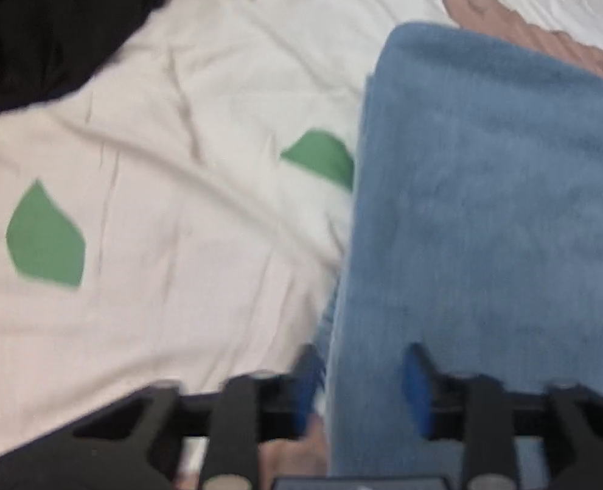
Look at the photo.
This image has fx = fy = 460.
The spot at pixel (x=501, y=428) or the blue towel at (x=517, y=215): which one is nearer the camera?
Answer: the spot at pixel (x=501, y=428)
Please tell me the depth of the spot at pixel (x=16, y=257) as seen from the camera.
Answer: ~24.1 cm
So how far away from us is the spot at pixel (x=527, y=182) in this picture?
Answer: ~22.1 cm
How far away from the viewer does the spot at pixel (x=251, y=255) sit?
Answer: ~24.8 cm
Report the point-to-point distance between the blue towel at (x=517, y=215) and the spot at pixel (x=251, y=255).
Answer: ~14.5 cm
Now determine: the spot at pixel (x=147, y=53) or the spot at pixel (x=404, y=126), which is farther from the camera?
Answer: the spot at pixel (x=147, y=53)
Camera distance of the spot at pixel (x=307, y=131)?
Answer: ~28.5 cm
